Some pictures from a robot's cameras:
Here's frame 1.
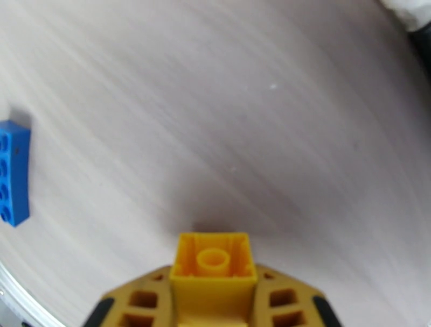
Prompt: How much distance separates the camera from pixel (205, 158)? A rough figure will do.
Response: The scene depth at pixel (205, 158) is 10 cm.

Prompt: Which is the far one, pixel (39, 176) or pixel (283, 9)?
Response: Checking pixel (39, 176) against pixel (283, 9), the farther from the camera turns out to be pixel (39, 176).

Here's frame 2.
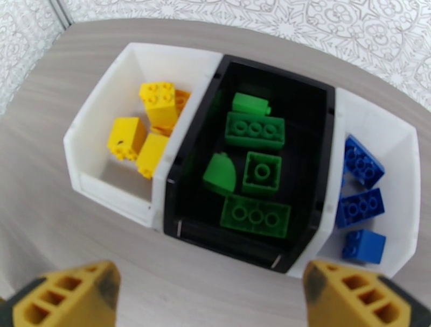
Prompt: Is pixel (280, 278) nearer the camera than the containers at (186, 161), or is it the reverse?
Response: Between pixel (280, 278) and the containers at (186, 161), the one more in the foreground is the containers at (186, 161).

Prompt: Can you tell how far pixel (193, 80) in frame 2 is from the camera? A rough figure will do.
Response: The picture puts pixel (193, 80) in frame 2 at a depth of 25 cm.

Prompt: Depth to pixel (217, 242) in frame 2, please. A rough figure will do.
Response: From where the picture was taken, pixel (217, 242) in frame 2 is about 19 cm away.

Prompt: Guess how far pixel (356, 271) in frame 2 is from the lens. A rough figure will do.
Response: From where the picture was taken, pixel (356, 271) in frame 2 is about 7 cm away.

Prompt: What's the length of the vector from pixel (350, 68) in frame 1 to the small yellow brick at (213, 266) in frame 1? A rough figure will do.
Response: The actual distance between pixel (350, 68) in frame 1 and the small yellow brick at (213, 266) in frame 1 is close to 11 cm.

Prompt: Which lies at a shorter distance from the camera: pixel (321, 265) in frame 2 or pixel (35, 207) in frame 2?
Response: Of pixel (321, 265) in frame 2 and pixel (35, 207) in frame 2, nearest the camera position is pixel (321, 265) in frame 2.

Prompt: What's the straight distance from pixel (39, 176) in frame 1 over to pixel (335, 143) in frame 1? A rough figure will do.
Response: The vector from pixel (39, 176) in frame 1 to pixel (335, 143) in frame 1 has a length of 17 cm.

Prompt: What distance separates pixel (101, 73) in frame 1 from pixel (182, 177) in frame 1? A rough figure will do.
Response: Straight-line distance, pixel (101, 73) in frame 1 to pixel (182, 177) in frame 1: 7 cm.

